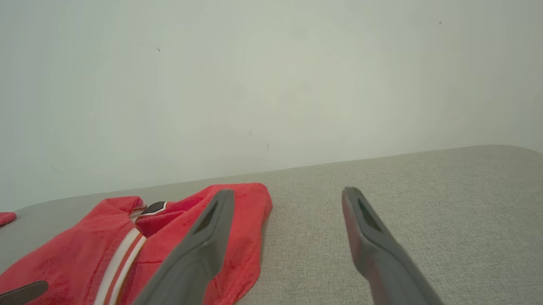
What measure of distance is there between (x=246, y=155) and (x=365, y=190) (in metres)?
0.371

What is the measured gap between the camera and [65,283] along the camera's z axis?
22.1 cm

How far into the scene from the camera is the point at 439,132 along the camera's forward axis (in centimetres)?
58.6

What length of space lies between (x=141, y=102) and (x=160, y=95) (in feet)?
0.177

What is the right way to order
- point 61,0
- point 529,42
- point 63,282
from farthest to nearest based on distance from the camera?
1. point 61,0
2. point 529,42
3. point 63,282

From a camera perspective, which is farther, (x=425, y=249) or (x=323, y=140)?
(x=323, y=140)

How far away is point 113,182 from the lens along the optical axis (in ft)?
2.480

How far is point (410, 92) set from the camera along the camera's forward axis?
0.568 m

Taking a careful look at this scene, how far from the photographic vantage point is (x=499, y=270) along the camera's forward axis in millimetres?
204

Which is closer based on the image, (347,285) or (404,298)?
(404,298)

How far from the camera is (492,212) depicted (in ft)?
0.886

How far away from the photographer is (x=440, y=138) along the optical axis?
23.20 inches

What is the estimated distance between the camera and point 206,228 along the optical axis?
0.089 meters

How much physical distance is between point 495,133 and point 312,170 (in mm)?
453

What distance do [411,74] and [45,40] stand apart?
0.816 metres

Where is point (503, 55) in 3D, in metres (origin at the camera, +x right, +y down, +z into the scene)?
(0.475, -0.202, 0.515)

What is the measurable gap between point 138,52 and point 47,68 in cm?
23.9

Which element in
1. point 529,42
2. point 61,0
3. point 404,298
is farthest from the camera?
point 61,0

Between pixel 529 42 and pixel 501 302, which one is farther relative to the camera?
pixel 529 42

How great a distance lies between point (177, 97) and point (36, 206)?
36.4cm

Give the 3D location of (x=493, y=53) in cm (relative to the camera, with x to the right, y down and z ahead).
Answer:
(45.5, -20.4, 51.7)

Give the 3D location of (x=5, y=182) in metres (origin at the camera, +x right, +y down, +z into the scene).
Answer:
(-0.769, 0.087, 0.814)

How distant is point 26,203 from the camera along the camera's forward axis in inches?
32.66
